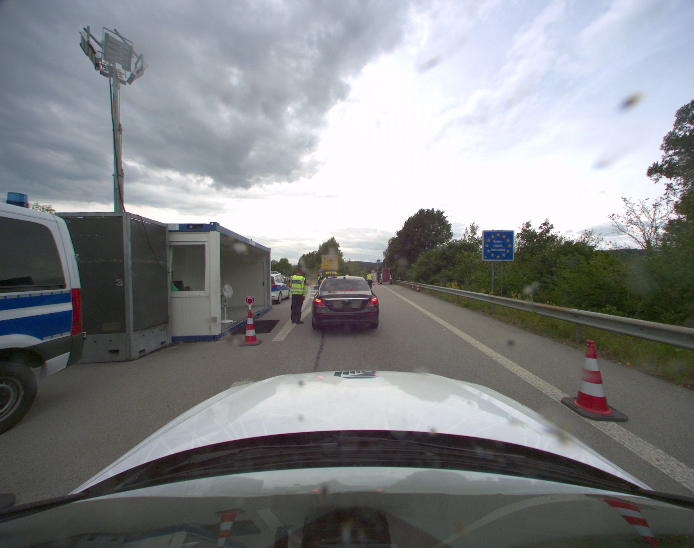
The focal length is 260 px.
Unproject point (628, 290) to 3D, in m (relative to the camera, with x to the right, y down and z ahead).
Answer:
(8.33, 0.54, 7.82)

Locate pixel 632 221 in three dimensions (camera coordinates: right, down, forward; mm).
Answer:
(9512, -1691, 8819)

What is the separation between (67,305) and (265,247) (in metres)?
8.13

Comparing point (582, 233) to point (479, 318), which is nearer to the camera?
point (479, 318)

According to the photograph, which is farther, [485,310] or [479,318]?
[485,310]

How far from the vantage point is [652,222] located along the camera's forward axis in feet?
26.5

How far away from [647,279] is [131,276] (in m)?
11.6

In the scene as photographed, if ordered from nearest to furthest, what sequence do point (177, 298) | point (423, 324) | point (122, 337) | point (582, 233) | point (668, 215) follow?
point (122, 337) → point (177, 298) → point (423, 324) → point (668, 215) → point (582, 233)

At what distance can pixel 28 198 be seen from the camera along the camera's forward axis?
3104 mm

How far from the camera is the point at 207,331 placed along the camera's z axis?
6.20 metres

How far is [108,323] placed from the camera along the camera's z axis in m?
5.50

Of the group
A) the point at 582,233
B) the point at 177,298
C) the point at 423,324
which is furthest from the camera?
the point at 582,233

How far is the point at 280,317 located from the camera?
9.33 meters

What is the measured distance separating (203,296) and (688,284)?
10832 mm

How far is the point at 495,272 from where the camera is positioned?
1648cm

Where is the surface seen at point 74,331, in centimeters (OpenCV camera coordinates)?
(-355, 75, 332)

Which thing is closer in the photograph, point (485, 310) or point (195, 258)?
point (195, 258)

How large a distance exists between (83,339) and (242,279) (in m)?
8.84

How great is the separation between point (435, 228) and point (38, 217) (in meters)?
42.3

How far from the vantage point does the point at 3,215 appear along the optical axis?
265 cm

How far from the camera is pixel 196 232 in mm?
6178

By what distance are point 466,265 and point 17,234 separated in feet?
65.4

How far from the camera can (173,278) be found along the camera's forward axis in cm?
629
